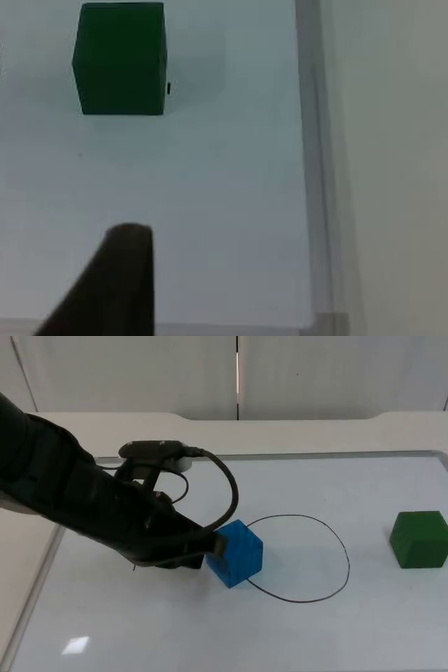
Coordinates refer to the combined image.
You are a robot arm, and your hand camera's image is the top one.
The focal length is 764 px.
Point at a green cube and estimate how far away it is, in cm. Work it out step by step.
Location: (118, 58)
Opposite edges: (119, 3), (119, 114)
Size in pixels = 114 - 3 = 111 px
Actual size ≈ 6.7 cm
Depth = focal length × actual size / size in pixels = 764 × 6.7 / 111 = 46.1 cm
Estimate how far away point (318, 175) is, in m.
0.428
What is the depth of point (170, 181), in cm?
42.9
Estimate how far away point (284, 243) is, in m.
0.401
